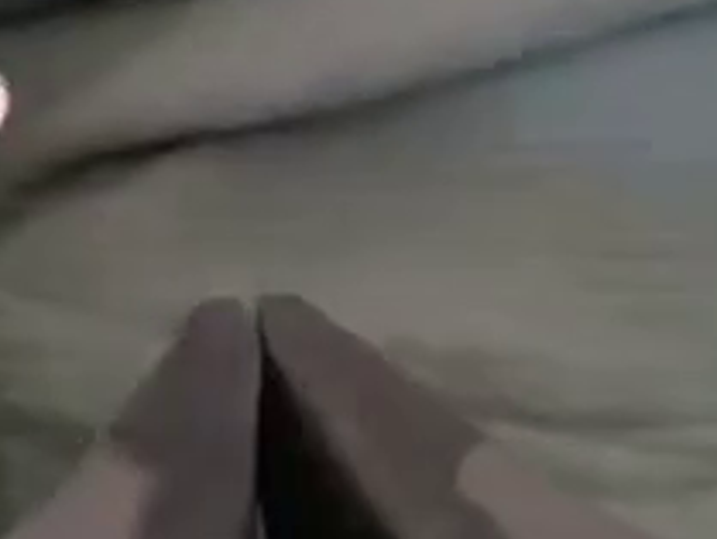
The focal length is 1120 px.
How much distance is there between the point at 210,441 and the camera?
76 millimetres

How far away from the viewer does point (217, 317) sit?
0.328 feet

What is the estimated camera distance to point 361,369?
0.297 feet

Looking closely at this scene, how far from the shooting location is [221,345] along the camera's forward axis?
0.093 m

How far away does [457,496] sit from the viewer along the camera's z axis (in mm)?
71

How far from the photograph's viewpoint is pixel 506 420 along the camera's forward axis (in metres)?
0.160

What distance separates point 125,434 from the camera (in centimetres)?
7.6

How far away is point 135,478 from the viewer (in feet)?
0.228
